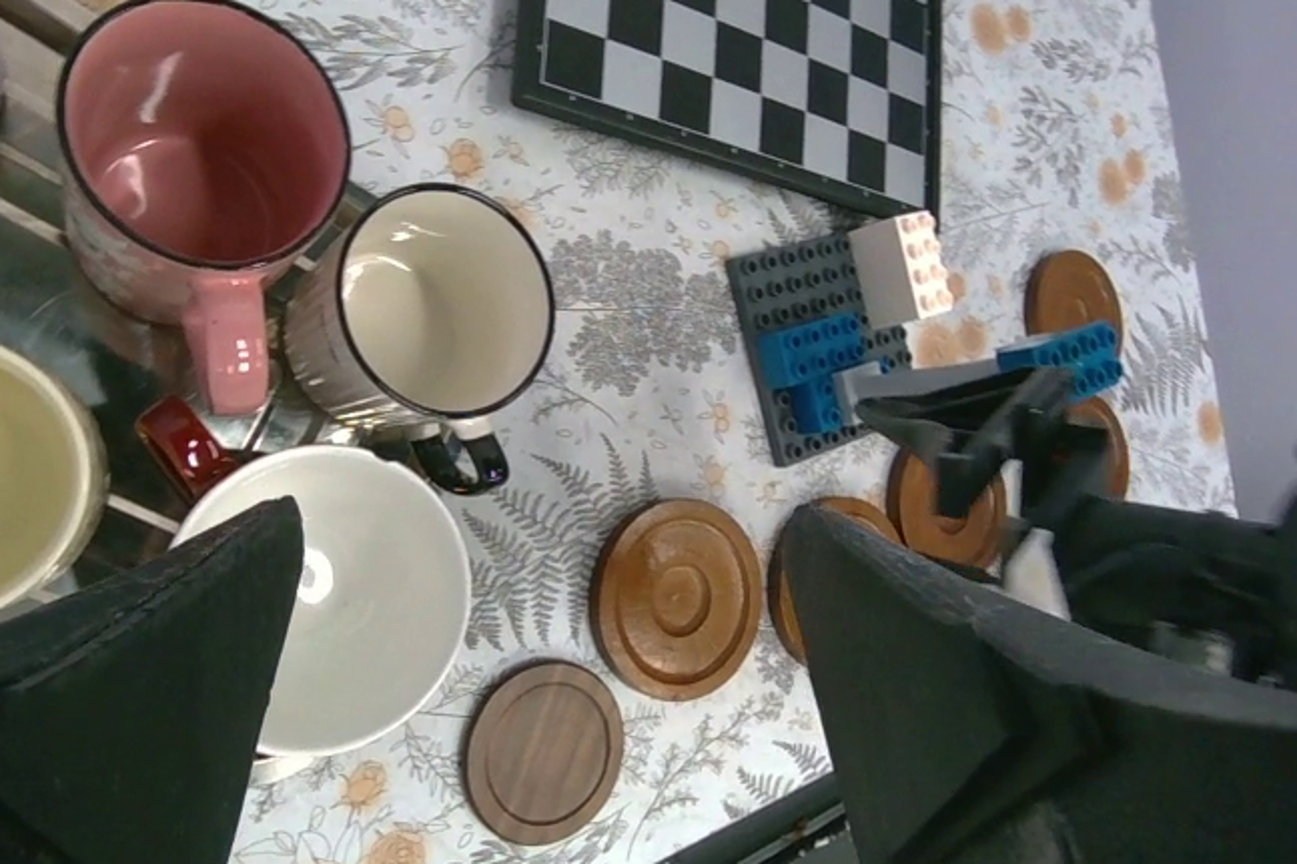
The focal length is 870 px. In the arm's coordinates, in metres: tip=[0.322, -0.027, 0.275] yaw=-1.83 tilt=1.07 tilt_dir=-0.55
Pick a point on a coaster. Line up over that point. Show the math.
Coaster: at (674, 594)
Going straight down, the gripper lands at: (273, 528)
Gap right in the picture ~ 0.212 m
Gap up in the picture ~ -0.035 m
Picture right, in the arm's axes = (cos(yaw), sin(yaw)) = (cos(-1.83), sin(-1.83)) = (-0.256, -0.967)
Picture up, in the arm's axes = (-sin(yaw), cos(yaw)) = (0.967, -0.256)
Move = gap right * picture right + gap up * picture up = 0.212 * (-0.256, -0.967) + (-0.035) * (0.967, -0.256) = (-0.088, -0.196) m
Goal = tip + move = (0.322, -0.027) + (-0.088, -0.196) = (0.234, -0.223) m
Distance to move = sqrt((-0.088)**2 + (-0.196)**2) = 0.215 m
Lined up to begin with (within 0.02 m)? 0.215 >= 0.02, so no
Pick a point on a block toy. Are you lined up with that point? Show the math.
Block toy: at (899, 251)
Going straight down, the gripper lands at: (273, 528)
Gap right in the picture ~ 0.347 m
Gap up in the picture ~ 0.166 m
Picture right, in the arm's axes = (cos(yaw), sin(yaw)) = (cos(-1.83), sin(-1.83)) = (-0.256, -0.967)
Picture up, in the arm's axes = (-sin(yaw), cos(yaw)) = (0.967, -0.256)
Move = gap right * picture right + gap up * picture up = 0.347 * (-0.256, -0.967) + 0.166 * (0.967, -0.256) = (0.072, -0.378) m
Goal = tip + move = (0.322, -0.027) + (0.072, -0.378) = (0.394, -0.405) m
Distance to move = sqrt(0.072**2 + (-0.378)**2) = 0.385 m
Lined up (within 0.02 m)? 0.385 >= 0.02, so no
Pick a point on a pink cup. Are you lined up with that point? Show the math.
Pink cup: at (201, 121)
Going straight down, the gripper lands at: (273, 528)
Gap right in the picture ~ -0.043 m
Gap up in the picture ~ 0.161 m
Picture right, in the arm's axes = (cos(yaw), sin(yaw)) = (cos(-1.83), sin(-1.83)) = (-0.256, -0.967)
Picture up, in the arm's axes = (-sin(yaw), cos(yaw)) = (0.967, -0.256)
Move = gap right * picture right + gap up * picture up = -0.043 * (-0.256, -0.967) + 0.161 * (0.967, -0.256) = (0.167, 0.000) m
Goal = tip + move = (0.322, -0.027) + (0.167, 0.000) = (0.489, -0.027) m
Distance to move = sqrt(0.167**2 + 0.000**2) = 0.167 m
Lined up (within 0.02 m)? 0.167 >= 0.02, so no
